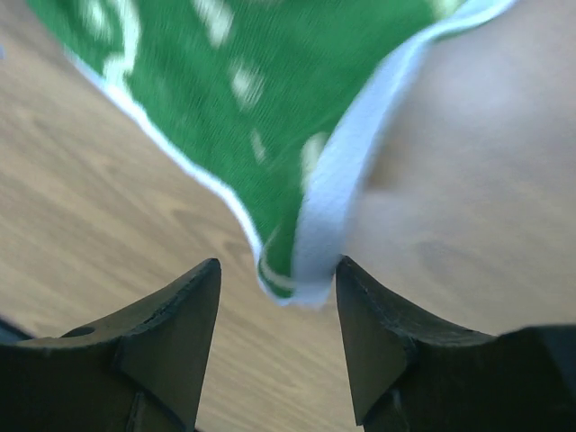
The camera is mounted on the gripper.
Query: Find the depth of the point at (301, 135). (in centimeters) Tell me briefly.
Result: The camera is separated from the point at (301, 135) by 16.7 cm.
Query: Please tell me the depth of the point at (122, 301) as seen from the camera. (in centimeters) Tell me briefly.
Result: The estimated depth of the point at (122, 301) from the camera is 25.0 cm.
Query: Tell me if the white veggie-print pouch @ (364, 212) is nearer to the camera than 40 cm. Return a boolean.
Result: I can't tell, because I don't see any white veggie-print pouch.
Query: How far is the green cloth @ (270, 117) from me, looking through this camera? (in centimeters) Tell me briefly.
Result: The distance between the lens and the green cloth @ (270, 117) is 16.8 cm.
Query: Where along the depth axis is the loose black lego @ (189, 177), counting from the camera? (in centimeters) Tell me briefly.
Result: I don't see the loose black lego anywhere in the frame.
